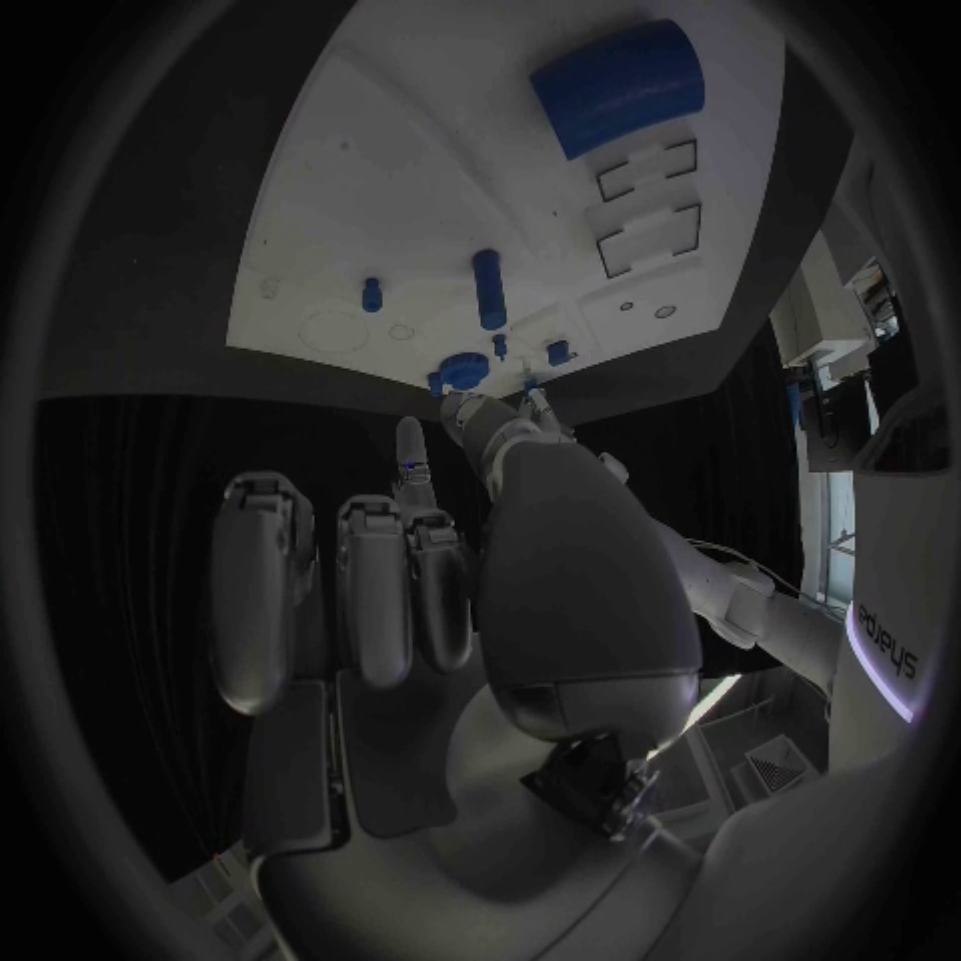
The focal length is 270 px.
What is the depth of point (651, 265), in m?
0.163
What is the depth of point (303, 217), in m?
0.092
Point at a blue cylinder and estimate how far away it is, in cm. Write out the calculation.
Position in the image: (491, 305)
Endpoints: (484, 250), (495, 330)
Size in pixels = √((495 - 484)² + (330 - 250)²) = 81 px
True size ≈ 4.1 cm
Distance = focal length × true size / size in pixels = 270 × 4.1 / 81 = 13.7 cm
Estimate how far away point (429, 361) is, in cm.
29.8
